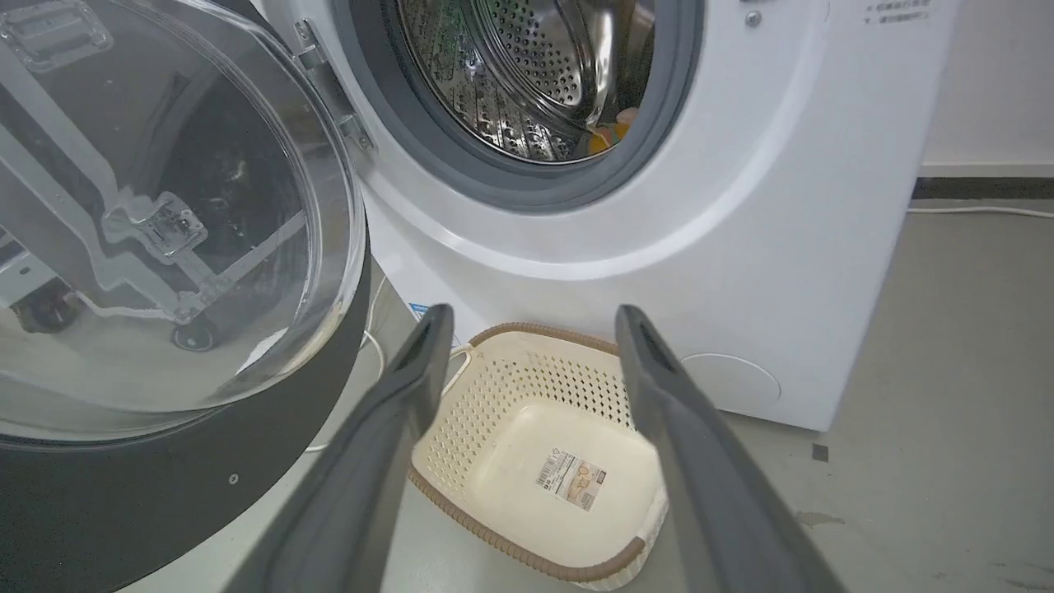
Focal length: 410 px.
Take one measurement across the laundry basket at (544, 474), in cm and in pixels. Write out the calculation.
Real span ≈ 24.6 cm
Opposite edges: (506, 554), (609, 342)
Span in the image = sqrt((609 - 506)^2 + (554 - 342)^2) = 236 px
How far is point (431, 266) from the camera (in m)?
0.576
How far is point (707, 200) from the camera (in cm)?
33.8
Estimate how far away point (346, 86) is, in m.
0.436
